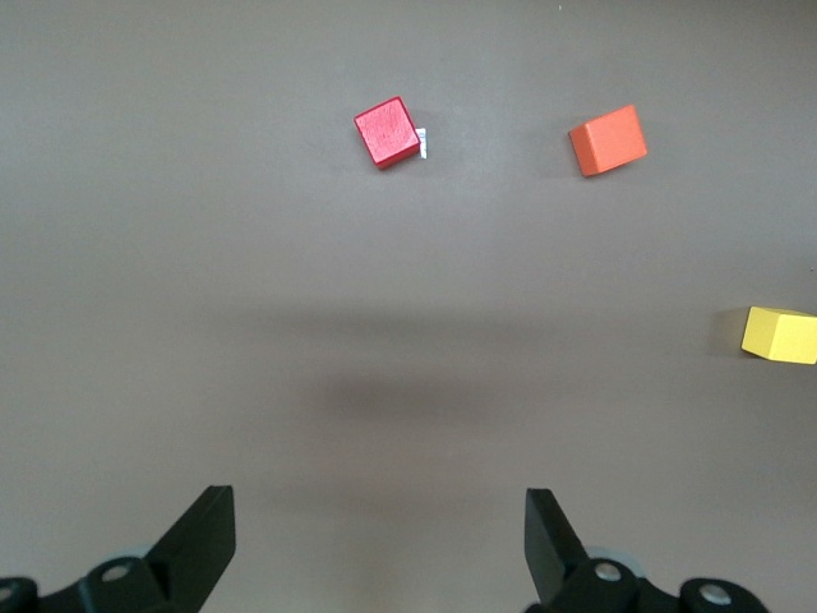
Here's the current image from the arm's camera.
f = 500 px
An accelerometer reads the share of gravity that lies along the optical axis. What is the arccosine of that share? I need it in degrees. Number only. 10
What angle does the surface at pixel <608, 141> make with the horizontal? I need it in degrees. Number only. 1
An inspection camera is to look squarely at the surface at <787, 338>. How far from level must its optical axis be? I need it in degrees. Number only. 85
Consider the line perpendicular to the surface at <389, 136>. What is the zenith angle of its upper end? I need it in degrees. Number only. 2
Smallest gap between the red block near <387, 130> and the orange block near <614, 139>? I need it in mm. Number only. 151
